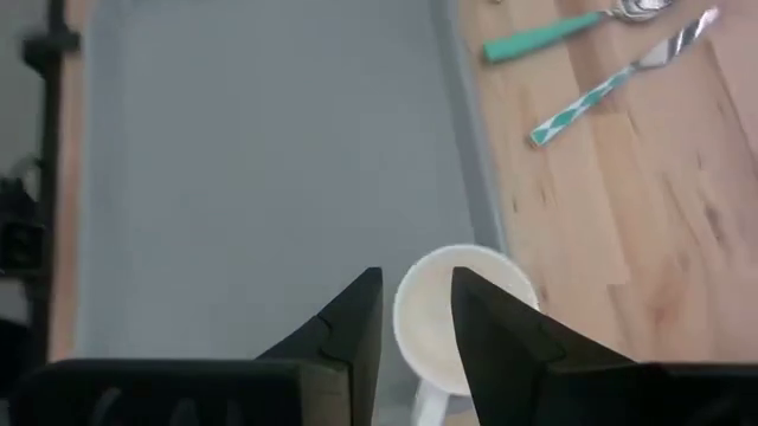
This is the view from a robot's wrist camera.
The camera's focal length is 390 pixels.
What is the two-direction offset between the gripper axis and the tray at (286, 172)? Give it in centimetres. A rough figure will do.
Aligning the claw with the tray at (286, 172) in the gripper's frame takes 10cm to the left and 3cm down.
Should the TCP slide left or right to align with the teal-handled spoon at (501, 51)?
Right!
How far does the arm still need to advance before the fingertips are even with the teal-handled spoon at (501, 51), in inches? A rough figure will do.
Something like 12in.
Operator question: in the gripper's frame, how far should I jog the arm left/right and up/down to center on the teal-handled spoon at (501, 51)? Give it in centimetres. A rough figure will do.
It's 10cm to the right and 7cm up in the gripper's frame.
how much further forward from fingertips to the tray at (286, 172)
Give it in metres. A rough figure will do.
0.25m.
